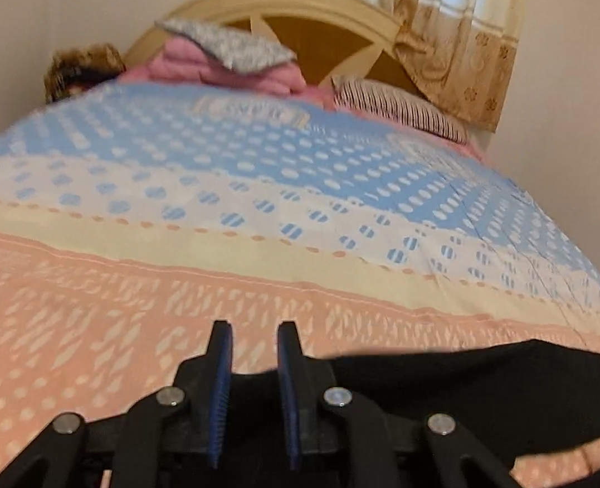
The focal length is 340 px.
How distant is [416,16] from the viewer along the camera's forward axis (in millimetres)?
1383

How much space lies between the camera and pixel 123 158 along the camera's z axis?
0.47 metres

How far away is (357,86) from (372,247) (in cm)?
120.1

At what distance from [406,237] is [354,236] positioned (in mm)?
93

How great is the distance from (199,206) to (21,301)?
240 mm

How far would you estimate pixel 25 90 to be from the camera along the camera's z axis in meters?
1.07

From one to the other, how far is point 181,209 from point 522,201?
1.02 meters

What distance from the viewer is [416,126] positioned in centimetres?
136.1

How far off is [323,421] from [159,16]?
174.8 centimetres

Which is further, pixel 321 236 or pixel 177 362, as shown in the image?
pixel 321 236

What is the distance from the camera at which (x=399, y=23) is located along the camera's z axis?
1.39 meters

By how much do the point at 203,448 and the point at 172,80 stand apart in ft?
4.04

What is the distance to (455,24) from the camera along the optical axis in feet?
4.52

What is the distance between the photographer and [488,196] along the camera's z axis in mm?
826

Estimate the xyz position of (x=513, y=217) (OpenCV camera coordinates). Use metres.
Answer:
(0.550, -0.065, 0.748)

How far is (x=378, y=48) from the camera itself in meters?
1.45

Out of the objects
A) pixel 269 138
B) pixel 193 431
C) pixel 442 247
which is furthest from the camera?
pixel 269 138

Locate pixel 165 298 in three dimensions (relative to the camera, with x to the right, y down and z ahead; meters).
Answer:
(-0.114, 0.047, 0.273)

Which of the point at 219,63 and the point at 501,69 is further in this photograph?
the point at 501,69

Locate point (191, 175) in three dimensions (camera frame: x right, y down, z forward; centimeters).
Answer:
(-15.4, -9.8, 46.6)

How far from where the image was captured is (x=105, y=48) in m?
1.15

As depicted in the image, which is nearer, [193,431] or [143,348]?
[193,431]

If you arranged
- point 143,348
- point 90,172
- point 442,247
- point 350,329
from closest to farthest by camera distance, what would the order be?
point 143,348 < point 350,329 < point 90,172 < point 442,247
